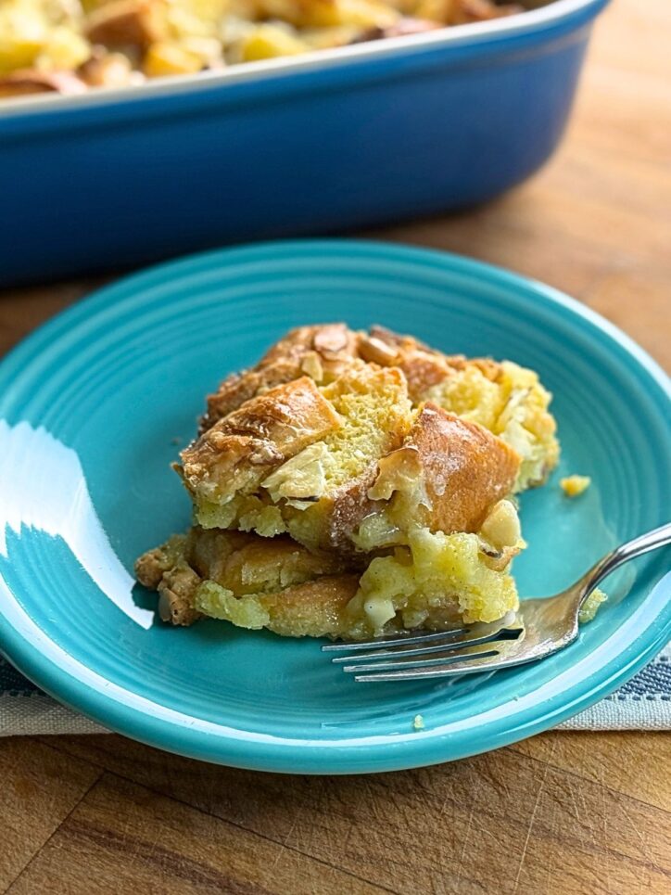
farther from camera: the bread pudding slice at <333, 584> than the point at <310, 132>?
no

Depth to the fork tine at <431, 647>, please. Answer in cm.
44.5

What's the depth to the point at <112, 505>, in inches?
19.5

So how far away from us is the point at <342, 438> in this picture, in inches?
18.4

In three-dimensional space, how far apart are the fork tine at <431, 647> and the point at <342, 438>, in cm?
6.1

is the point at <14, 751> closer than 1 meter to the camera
yes

